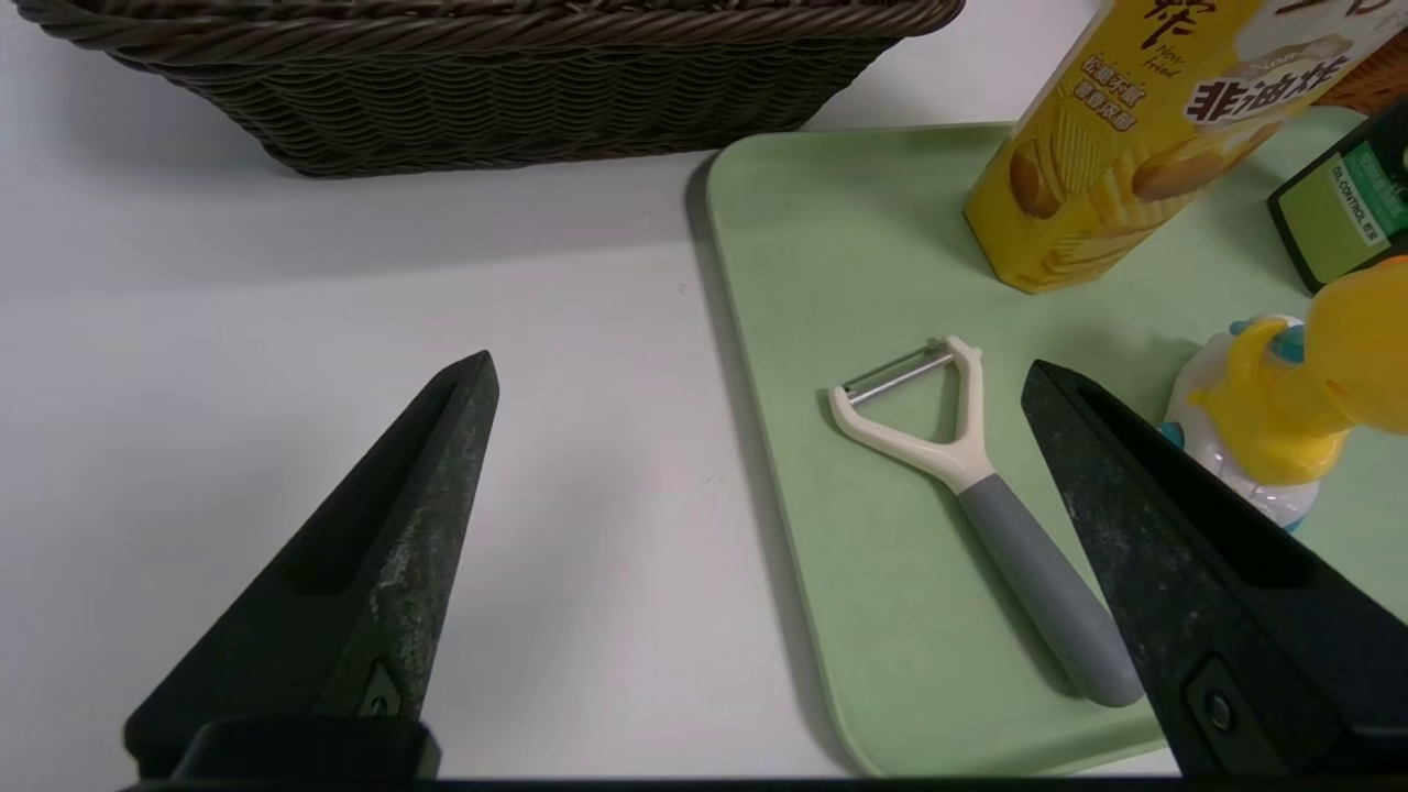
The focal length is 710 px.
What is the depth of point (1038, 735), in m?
0.238
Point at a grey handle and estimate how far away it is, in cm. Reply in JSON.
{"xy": [1078, 628], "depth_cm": 23.6}
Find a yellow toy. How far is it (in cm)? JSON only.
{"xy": [1288, 381], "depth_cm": 23.7}
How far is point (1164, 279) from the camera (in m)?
0.330
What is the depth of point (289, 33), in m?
0.200
